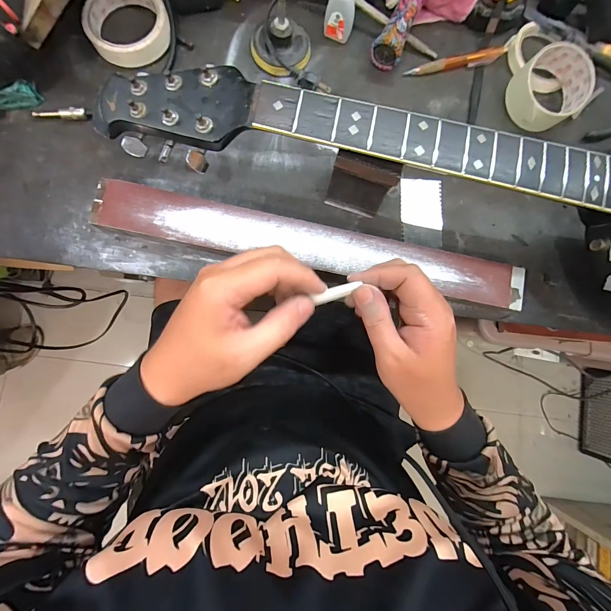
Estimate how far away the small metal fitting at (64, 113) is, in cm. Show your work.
Opposite edges: (31, 114), (90, 114)
Physical size parallel to the image plane ~ 6.8 cm
Size in pixels = 90 - 31 = 59 px
Focal length ~ 300 px
Depth = focal length * physical size / size in pixels = 300 * 6.8 / 59 = 34.6 cm
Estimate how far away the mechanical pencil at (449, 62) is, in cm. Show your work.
Opposite edges: (403, 75), (506, 52)
Physical size parallel to the image plane ~ 13.6 cm
Size in pixels = sqrt((506 - 403)**2 + (75 - 52)**2) = 106 px
Depth = focal length * physical size / size in pixels = 300 * 13.6 / 106 = 38.5 cm
